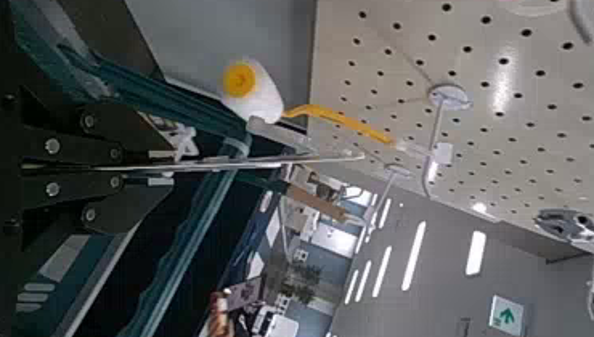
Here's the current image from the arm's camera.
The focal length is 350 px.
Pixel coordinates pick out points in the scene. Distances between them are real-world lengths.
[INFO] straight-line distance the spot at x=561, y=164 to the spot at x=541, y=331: 258.4 centimeters
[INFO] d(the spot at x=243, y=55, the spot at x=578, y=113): 34.7 centimeters
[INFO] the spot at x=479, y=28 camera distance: 24.5 centimeters
